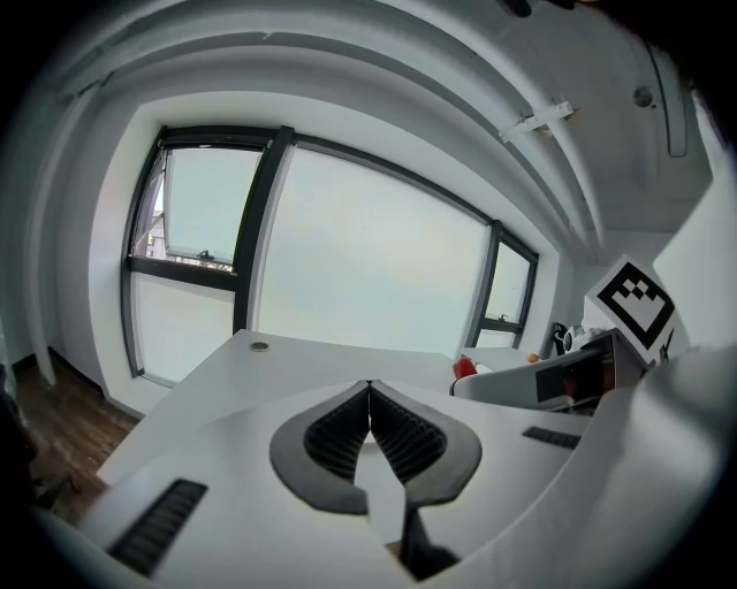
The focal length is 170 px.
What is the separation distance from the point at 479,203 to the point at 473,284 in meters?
0.623

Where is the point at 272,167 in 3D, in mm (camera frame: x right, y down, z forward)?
(-477, -630, 671)

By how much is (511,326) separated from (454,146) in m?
1.711

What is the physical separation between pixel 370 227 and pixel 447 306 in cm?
78.0

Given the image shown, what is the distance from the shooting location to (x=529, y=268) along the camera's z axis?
5.011 ft

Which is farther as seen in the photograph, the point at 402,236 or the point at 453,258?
the point at 453,258

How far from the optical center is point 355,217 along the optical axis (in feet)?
2.990

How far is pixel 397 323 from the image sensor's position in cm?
109.2

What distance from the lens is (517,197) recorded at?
2.944ft

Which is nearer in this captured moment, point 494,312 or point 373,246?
point 373,246

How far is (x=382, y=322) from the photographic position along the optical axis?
1059 millimetres

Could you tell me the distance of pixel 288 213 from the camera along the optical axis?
80.5 centimetres

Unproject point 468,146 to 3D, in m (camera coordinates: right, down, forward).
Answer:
(0.552, -0.836, 0.715)

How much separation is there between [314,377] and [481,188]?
1.280m

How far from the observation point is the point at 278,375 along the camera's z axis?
0.368 m

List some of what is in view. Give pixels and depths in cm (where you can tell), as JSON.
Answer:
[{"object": "table", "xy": [229, 368], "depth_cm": 32.7}, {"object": "big window", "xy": [369, 265]}]

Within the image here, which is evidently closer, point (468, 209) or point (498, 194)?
point (498, 194)

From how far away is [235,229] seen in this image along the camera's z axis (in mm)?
770
